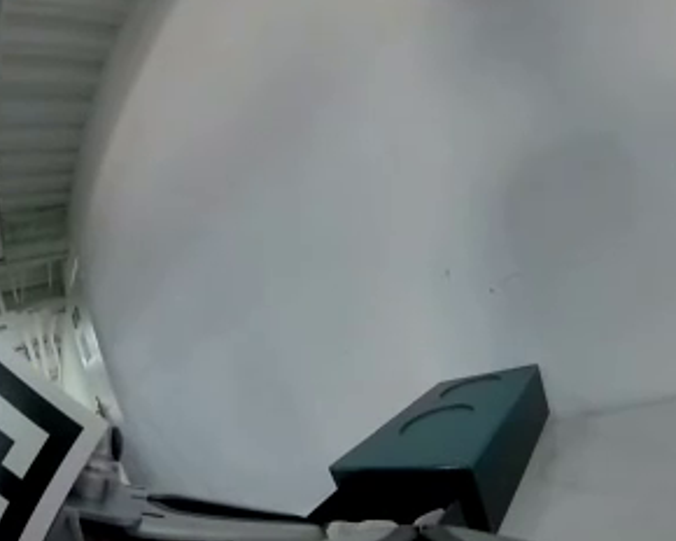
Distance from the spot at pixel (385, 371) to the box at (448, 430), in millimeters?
Around 257 mm, point to point.
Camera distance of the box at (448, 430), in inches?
Estimated at 11.0 in.
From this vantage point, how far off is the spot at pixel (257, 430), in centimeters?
84.0 cm, roughly.
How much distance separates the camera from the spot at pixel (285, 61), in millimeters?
It's 645 mm away.
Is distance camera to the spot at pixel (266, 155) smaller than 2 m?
Yes
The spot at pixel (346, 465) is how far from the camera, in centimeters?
Depth: 28.8 cm.
